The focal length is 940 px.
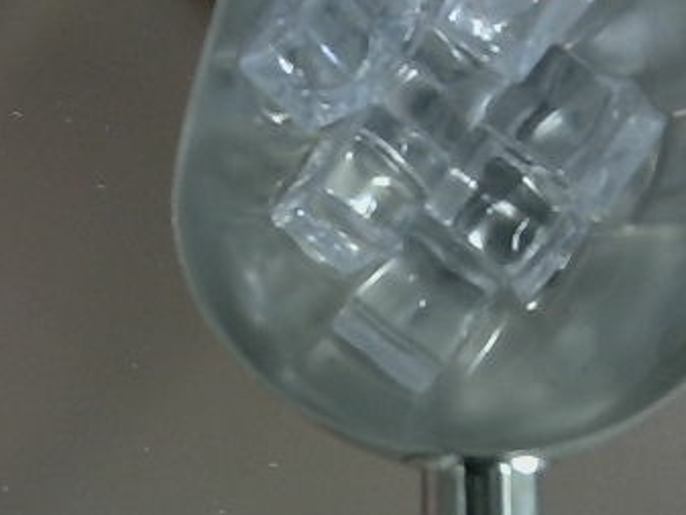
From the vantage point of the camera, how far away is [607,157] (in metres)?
0.159

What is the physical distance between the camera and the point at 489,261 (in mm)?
148

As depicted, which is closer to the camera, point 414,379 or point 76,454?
point 414,379

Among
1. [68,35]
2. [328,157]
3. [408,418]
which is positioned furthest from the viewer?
[68,35]

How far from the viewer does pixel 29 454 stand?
0.333 m

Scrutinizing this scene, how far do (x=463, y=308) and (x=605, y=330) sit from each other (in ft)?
0.075

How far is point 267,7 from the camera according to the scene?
0.560 ft

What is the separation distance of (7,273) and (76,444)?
64mm

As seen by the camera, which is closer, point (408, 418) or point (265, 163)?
point (408, 418)

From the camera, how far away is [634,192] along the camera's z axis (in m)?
0.159

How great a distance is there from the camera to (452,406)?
0.136 meters

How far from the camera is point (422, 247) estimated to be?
0.149 meters

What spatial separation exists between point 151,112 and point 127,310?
6.8 cm

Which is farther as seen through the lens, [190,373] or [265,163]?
[190,373]

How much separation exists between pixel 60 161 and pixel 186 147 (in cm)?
17.9

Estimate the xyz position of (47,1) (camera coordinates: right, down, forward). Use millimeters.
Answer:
(-96, -84, 318)

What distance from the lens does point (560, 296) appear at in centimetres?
14.8

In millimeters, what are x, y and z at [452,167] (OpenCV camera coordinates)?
(18, -15, 153)

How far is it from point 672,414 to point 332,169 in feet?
0.724

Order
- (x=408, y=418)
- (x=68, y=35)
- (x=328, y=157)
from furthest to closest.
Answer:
(x=68, y=35)
(x=328, y=157)
(x=408, y=418)

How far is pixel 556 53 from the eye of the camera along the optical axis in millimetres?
168

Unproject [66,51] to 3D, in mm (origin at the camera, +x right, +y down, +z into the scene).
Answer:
(-91, -68, 319)

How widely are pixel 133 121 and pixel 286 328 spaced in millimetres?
195
